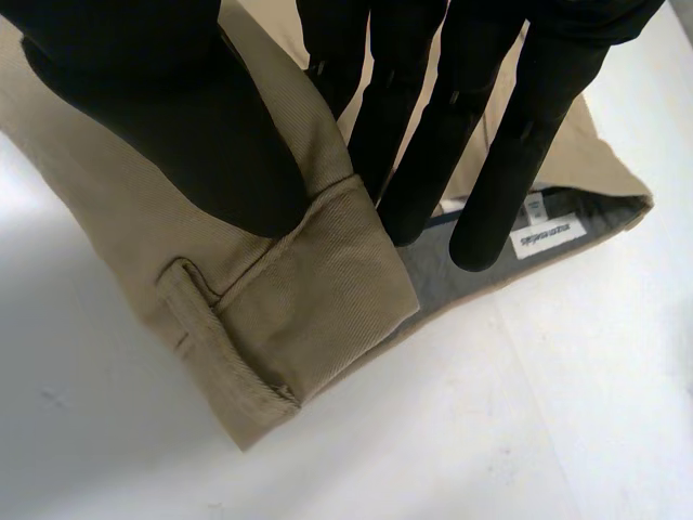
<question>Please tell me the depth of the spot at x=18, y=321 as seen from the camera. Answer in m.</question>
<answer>The distance between the camera and the spot at x=18, y=321 comes out to 0.133 m.</answer>
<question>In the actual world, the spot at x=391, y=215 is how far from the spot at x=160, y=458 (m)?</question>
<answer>The distance from the spot at x=391, y=215 to the spot at x=160, y=458 is 0.111 m.</answer>
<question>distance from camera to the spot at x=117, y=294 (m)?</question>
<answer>The range from the camera to the spot at x=117, y=294 is 0.147 m.</answer>
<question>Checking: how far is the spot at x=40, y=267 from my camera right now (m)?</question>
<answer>From the lens, the spot at x=40, y=267 is about 0.139 m away.</answer>
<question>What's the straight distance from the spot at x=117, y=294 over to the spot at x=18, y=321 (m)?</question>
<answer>The direct distance between the spot at x=117, y=294 and the spot at x=18, y=321 works out to 0.029 m.</answer>
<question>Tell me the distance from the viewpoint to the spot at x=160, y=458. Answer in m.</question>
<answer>Looking through the camera, the spot at x=160, y=458 is about 0.141 m away.</answer>
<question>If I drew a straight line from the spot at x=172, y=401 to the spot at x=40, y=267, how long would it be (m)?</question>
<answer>The vector from the spot at x=172, y=401 to the spot at x=40, y=267 has a length of 0.062 m.</answer>
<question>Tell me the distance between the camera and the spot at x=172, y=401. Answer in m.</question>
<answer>From where the picture was taken, the spot at x=172, y=401 is about 0.146 m away.</answer>
